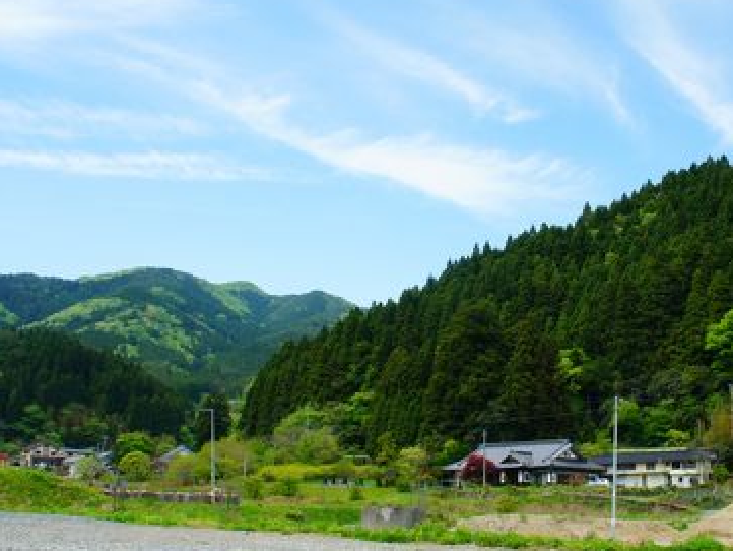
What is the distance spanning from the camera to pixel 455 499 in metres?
51.3

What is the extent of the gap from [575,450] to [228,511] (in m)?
42.7

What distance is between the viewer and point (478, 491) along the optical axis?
2290 inches

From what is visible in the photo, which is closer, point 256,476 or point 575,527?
point 575,527

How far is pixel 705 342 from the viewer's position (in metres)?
77.4

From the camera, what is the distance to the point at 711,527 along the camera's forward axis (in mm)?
29980

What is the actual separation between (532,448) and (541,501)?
2669 cm

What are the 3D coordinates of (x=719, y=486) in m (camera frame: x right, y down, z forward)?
(19.97, 11.96, 53.96)

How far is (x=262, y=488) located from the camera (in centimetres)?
5987

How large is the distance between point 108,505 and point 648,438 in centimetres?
4561

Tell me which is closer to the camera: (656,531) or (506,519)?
(656,531)

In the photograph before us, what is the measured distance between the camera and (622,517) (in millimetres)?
39172

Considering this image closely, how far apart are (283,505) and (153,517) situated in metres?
14.5

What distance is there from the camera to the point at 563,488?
55.5m

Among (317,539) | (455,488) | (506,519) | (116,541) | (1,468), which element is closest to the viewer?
(116,541)

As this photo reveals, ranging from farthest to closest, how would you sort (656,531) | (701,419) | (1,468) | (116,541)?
(701,419), (1,468), (656,531), (116,541)

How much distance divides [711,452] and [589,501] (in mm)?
22428

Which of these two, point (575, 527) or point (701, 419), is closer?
point (575, 527)

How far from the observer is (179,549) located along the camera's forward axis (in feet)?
58.3

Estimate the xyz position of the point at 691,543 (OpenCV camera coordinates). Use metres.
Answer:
(6.27, 5.18, 18.51)

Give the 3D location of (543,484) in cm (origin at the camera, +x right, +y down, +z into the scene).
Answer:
(1176, 1390, 6450)

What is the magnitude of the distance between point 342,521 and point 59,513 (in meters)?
12.0

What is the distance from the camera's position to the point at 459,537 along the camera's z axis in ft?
76.5
